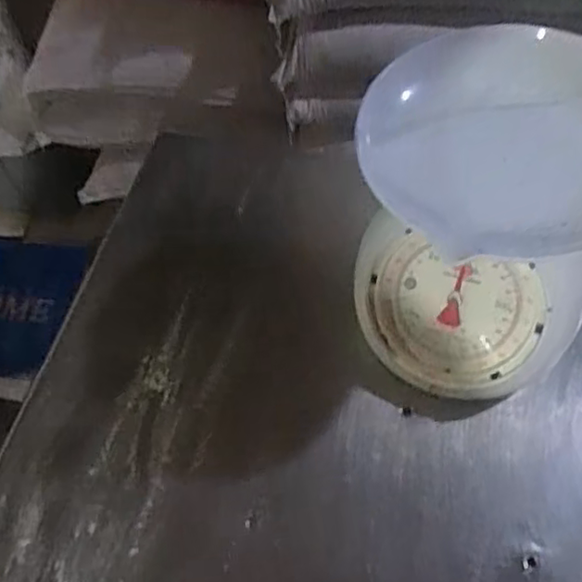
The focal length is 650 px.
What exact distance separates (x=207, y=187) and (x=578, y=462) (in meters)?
0.442

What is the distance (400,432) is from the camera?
0.494m

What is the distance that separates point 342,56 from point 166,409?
0.736 m

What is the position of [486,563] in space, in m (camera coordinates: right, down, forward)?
(0.137, 0.191, 0.438)

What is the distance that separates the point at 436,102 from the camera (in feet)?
1.463

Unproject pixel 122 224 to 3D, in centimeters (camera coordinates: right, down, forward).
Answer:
(-17.9, -7.0, 70.7)

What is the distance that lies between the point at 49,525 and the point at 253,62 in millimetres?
817

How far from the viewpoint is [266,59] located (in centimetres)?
106.7

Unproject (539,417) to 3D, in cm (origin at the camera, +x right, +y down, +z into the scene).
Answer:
(18.8, 9.5, 47.5)

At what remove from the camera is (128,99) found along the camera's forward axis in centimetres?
129.4

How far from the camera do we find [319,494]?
471 mm

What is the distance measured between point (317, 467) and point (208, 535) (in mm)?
93

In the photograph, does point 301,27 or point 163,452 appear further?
point 301,27

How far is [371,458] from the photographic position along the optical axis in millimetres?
484

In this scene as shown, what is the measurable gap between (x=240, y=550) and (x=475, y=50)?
386mm

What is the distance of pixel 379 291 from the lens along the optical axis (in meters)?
0.498

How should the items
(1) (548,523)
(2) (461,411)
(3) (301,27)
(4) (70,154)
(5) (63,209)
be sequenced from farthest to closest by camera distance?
(5) (63,209) → (4) (70,154) → (3) (301,27) → (2) (461,411) → (1) (548,523)

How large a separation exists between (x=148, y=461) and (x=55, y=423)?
0.296 ft

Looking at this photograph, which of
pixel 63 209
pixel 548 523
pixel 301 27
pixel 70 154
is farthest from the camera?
pixel 63 209

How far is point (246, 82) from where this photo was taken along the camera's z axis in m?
1.126

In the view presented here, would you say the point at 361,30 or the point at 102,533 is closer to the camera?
the point at 102,533

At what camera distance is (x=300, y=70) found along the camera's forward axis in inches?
42.28

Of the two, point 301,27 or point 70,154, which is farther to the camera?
point 70,154
